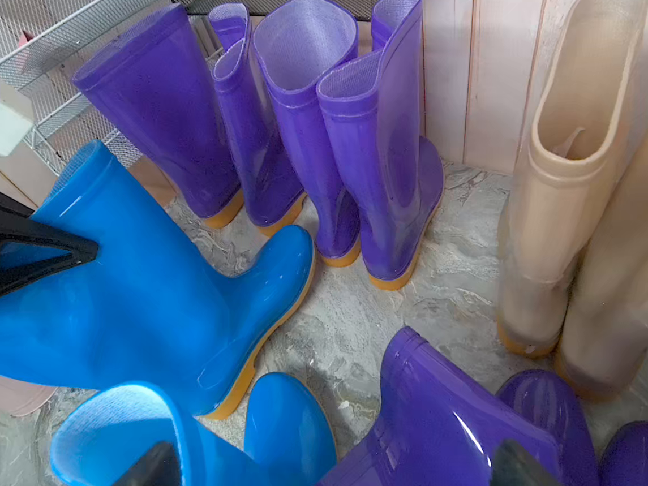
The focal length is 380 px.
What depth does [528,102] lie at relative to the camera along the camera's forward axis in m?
0.493

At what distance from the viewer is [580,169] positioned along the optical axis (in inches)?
7.25

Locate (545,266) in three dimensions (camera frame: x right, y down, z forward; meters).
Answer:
(0.151, 0.015, 0.252)

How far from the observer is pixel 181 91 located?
0.493 metres

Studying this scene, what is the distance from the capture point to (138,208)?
12.38 inches

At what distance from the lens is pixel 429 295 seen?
46.5cm

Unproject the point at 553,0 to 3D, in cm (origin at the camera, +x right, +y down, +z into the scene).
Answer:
(25.2, -24.7, 40.9)

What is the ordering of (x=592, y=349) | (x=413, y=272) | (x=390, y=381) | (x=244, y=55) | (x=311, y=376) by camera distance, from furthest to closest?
(x=413, y=272) > (x=311, y=376) > (x=244, y=55) > (x=592, y=349) > (x=390, y=381)

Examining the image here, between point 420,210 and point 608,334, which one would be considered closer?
point 608,334

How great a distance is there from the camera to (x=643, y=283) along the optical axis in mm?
231

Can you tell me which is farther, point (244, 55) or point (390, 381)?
point (244, 55)

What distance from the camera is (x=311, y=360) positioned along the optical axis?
18.03 inches

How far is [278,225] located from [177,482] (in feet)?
1.590

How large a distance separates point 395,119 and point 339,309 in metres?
0.249

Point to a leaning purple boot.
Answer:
(427, 471)

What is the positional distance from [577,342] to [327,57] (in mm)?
319

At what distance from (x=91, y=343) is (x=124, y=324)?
2.8 centimetres

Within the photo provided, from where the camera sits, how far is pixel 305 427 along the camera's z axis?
36.1 cm
